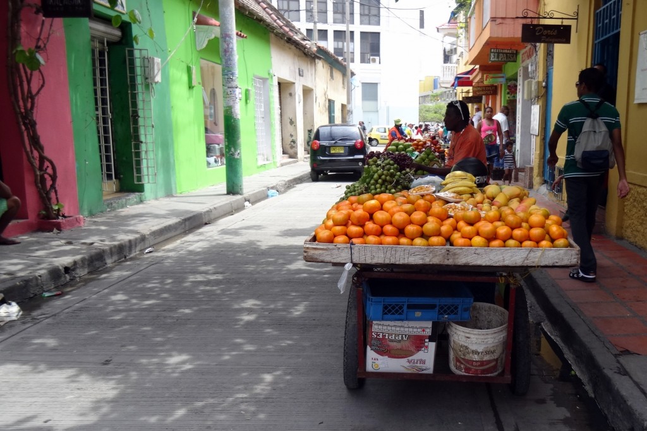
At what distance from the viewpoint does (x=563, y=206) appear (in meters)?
9.34

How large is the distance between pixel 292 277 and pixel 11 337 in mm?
2616

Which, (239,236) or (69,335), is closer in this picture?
(69,335)

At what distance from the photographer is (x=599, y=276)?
5.35 m

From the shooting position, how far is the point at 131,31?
1050 cm

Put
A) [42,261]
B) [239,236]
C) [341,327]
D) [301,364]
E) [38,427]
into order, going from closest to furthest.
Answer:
[38,427], [301,364], [341,327], [42,261], [239,236]

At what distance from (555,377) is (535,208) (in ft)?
3.63

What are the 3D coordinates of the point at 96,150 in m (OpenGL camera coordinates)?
(-3.62, 1.04, -9.38)

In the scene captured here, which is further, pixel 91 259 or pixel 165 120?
pixel 165 120

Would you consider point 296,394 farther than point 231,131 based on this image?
No

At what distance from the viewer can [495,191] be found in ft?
13.0

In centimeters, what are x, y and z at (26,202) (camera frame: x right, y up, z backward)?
(-387, 16, -767)

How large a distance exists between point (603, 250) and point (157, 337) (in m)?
4.70

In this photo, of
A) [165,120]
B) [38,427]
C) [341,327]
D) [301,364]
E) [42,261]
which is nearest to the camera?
[38,427]

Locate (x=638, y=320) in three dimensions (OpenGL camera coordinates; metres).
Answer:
(2.24, -0.75, -4.18)

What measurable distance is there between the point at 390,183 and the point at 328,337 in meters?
1.48

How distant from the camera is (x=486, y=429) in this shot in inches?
119

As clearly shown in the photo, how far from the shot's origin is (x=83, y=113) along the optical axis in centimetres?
899

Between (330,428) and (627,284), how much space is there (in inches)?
131

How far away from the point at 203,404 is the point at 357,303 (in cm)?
103

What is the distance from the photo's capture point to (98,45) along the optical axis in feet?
33.9

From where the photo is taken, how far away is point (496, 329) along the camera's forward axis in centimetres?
313

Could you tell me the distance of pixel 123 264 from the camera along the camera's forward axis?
22.9 ft
